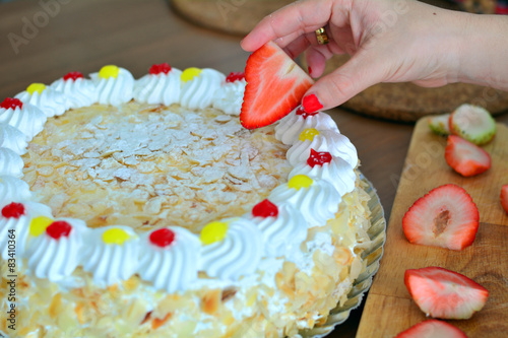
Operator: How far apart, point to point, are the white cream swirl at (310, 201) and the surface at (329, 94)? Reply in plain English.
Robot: Looks like 64 mm.
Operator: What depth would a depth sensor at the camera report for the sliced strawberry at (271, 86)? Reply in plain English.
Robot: About 529 mm.
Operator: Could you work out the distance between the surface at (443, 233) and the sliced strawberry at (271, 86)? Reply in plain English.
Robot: I'd say 147 mm.
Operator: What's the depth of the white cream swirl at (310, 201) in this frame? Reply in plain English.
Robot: Depth: 477 mm.
